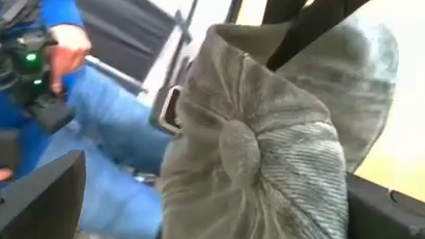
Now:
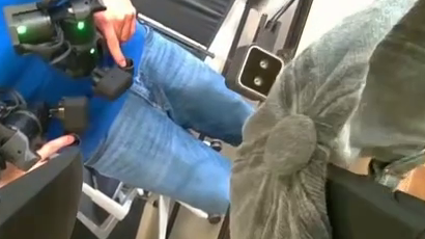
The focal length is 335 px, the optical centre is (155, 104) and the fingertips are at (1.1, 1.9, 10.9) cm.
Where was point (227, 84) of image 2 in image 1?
[151, 122]
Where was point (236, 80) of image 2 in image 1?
[159, 119]
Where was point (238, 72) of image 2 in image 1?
[161, 111]
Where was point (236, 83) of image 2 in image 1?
[158, 122]
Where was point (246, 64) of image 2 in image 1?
[169, 104]
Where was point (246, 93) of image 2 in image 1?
[166, 130]
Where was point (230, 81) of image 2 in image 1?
[153, 120]
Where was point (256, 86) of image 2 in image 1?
[176, 125]
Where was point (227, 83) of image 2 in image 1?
[151, 121]
